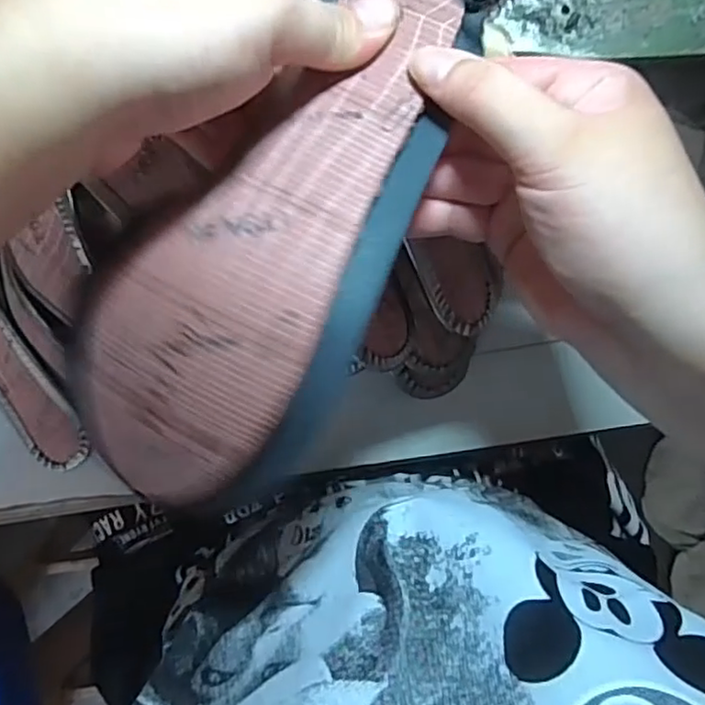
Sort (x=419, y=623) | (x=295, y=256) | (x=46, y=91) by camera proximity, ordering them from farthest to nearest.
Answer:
1. (x=419, y=623)
2. (x=295, y=256)
3. (x=46, y=91)

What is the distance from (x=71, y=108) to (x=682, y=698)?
9.26 inches

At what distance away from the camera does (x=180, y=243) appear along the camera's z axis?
202 mm

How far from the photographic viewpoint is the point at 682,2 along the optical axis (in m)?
0.213

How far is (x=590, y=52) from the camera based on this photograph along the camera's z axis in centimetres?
21.8

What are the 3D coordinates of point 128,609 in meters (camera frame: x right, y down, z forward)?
(-0.165, 0.189, 0.461)

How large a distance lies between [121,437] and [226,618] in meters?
0.113

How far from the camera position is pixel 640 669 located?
19.9cm

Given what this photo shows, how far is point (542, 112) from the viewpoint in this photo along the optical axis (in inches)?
7.40

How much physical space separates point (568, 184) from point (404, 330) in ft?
0.632

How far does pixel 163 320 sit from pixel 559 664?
0.572 feet

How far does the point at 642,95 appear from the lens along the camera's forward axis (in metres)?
0.197

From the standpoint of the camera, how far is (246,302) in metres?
0.197

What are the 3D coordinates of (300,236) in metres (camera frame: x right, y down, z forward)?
(-0.017, -0.038, 0.199)

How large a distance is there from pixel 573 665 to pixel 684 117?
32.9cm

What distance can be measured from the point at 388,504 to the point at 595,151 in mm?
190

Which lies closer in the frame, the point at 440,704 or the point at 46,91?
the point at 46,91

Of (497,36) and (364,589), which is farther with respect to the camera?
(364,589)

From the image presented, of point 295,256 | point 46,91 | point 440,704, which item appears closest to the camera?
point 46,91

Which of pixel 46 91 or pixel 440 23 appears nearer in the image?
pixel 46 91

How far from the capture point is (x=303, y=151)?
0.208 metres

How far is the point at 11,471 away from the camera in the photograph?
1.483 feet

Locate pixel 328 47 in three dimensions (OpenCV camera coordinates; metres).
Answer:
(-0.008, -0.098, 0.197)
